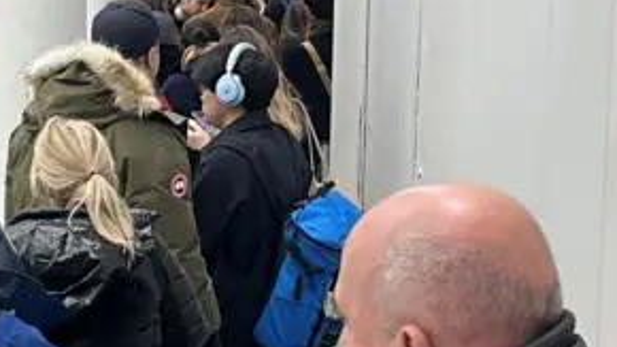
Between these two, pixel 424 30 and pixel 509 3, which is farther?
pixel 424 30

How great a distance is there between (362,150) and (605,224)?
16.5 feet

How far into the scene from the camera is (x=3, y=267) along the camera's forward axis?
3763 millimetres

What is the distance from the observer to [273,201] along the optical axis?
20.1 feet

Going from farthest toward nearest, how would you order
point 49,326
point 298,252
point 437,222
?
1. point 298,252
2. point 49,326
3. point 437,222

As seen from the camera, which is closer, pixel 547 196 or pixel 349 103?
pixel 547 196

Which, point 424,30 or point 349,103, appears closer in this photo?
point 424,30

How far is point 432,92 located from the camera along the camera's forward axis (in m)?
5.51

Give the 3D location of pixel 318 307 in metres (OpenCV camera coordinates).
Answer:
(0.03, 0.47, 5.73)

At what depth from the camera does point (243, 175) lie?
6.05 metres

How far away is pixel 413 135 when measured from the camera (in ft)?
19.8

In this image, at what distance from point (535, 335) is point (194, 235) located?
3.65 m

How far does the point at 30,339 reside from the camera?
2971 millimetres

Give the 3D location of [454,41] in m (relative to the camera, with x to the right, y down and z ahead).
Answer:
(0.45, -0.40, 5.05)

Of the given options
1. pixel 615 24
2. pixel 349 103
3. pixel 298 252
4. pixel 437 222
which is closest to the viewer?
pixel 437 222

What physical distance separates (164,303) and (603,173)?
1.67 metres

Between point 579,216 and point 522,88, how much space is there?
0.63m

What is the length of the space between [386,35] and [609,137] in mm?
3938

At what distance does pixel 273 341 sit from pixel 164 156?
786 mm

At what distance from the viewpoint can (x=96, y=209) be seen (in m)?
4.36

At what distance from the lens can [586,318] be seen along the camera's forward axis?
11.3ft

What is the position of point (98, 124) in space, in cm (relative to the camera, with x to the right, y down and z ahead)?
(-73, -17, 561)

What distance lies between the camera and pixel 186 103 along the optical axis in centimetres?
801
